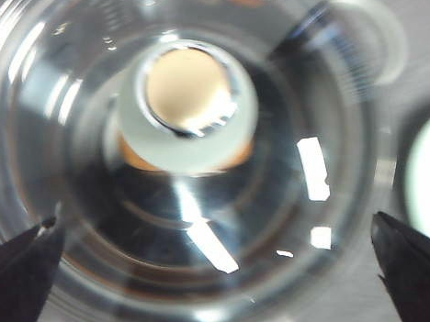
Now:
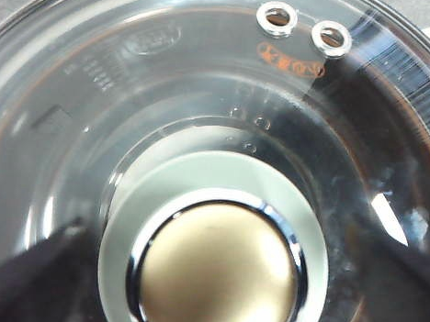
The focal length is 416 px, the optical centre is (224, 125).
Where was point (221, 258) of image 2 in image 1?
[189, 77]
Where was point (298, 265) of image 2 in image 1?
[232, 86]
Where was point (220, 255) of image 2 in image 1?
[188, 75]
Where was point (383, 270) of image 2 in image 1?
on the gripper
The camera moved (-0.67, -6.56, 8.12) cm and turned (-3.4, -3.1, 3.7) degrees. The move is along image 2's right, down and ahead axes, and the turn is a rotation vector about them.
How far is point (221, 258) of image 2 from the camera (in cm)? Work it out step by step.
In image 1: (189, 77)
Lens distortion: small
With the camera's turn undone = (189, 77) rotated by (3.4, 3.1, -3.7) degrees = (208, 54)
Shift in y = 54 - 258 = -204 px
Pixels from centre = 54 - 125 = -71 px
Depth = (focal length * move down - pixels from centre * move ahead) / shift = (416 * (-6.56) - (-71) * 8.12) / (-204) = (-2728.96 - (-576.52)) / (-204) = -2152.44 / (-204) = 10.6 cm
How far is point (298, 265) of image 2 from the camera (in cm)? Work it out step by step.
In image 1: (232, 86)
Lens distortion: small
With the camera's turn undone = (232, 86) rotated by (3.4, 3.1, -3.7) degrees = (251, 60)
Shift in y = 60 - 265 = -205 px
Pixels from centre = 60 - 125 = -65 px
Depth = (focal length * move down - pixels from centre * move ahead) / shift = (416 * (-6.56) - (-65) * 8.12) / (-205) = (-2728.96 - (-527.8)) / (-205) = -2201.16 / (-205) = 10.7 cm
